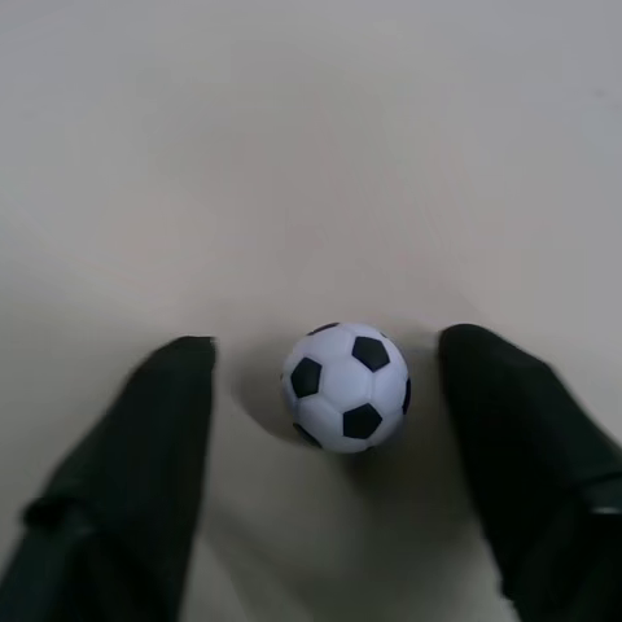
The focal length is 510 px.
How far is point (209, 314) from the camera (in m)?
0.108
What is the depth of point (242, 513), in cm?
8.7
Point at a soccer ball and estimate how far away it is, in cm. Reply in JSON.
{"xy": [346, 386], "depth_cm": 8.1}
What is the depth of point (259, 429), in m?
0.095
